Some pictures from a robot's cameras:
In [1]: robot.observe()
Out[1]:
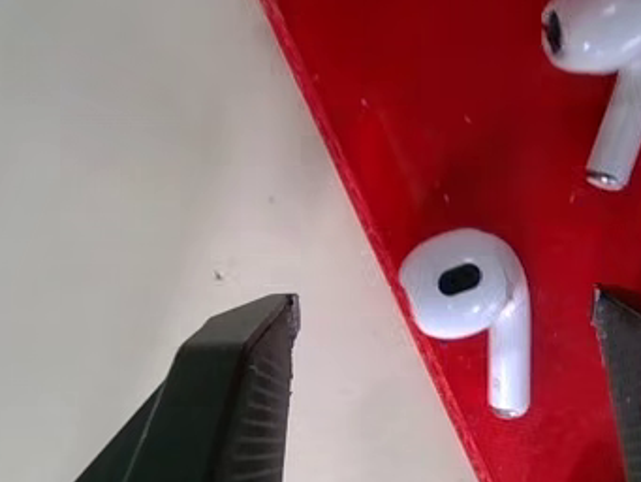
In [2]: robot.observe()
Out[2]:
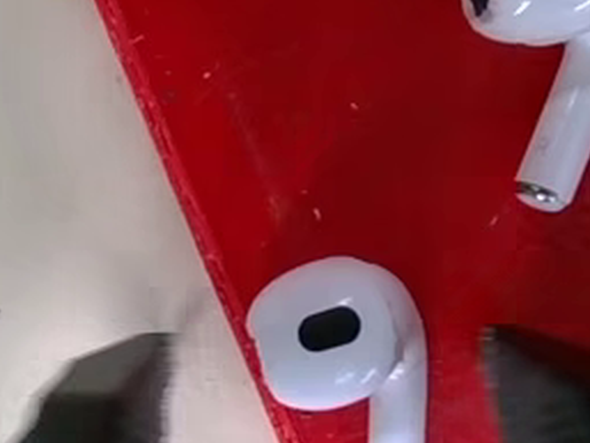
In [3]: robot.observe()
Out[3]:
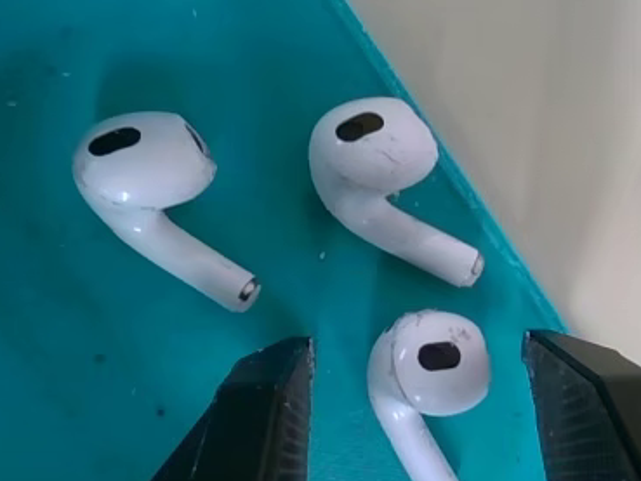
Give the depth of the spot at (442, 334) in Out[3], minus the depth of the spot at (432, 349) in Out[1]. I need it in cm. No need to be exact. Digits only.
-2
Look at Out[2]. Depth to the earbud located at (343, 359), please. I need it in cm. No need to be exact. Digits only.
9
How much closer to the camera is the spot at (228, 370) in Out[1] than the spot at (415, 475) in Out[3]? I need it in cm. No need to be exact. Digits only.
3
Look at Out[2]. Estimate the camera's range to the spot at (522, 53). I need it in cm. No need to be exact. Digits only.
10
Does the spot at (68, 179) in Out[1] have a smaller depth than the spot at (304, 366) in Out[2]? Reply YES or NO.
NO
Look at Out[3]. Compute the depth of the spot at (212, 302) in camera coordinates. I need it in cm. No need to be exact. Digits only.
12
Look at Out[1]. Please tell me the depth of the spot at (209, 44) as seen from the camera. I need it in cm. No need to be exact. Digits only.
12
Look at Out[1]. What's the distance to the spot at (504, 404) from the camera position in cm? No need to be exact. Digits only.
12
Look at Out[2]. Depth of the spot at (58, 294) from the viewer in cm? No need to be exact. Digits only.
11
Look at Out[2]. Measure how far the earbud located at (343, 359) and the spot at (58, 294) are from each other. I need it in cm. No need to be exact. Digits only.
4
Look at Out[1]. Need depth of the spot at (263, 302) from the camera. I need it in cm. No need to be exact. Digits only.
10
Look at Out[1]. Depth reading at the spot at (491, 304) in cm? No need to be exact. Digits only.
10
